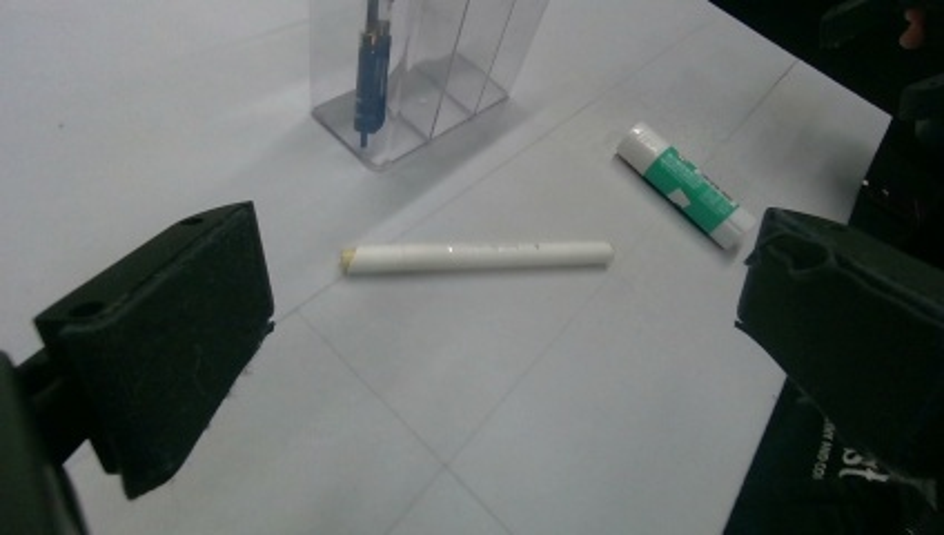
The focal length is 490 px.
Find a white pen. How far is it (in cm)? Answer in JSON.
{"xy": [401, 257], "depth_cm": 23.2}
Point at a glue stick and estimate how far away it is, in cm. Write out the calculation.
Pixel: (713, 210)
Opposite edges: (628, 137), (740, 235)
Apparent span = √((740 - 628)² + (235 - 137)²) = 149 px
Real span ≈ 9.2 cm
Depth = focal length × real span / apparent span = 490 × 9.2 / 149 = 30.3 cm
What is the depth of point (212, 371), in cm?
7.3
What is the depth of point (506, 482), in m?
0.20
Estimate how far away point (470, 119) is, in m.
0.31
